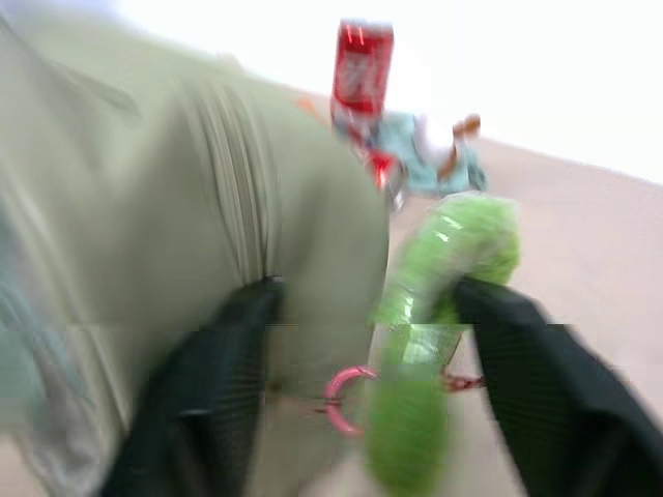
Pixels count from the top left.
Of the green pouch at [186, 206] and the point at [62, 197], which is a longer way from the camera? the green pouch at [186, 206]
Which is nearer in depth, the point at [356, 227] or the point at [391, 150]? the point at [356, 227]
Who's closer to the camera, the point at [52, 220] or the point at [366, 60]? the point at [52, 220]
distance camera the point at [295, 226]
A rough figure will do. 4 inches
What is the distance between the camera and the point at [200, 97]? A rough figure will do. 4 inches
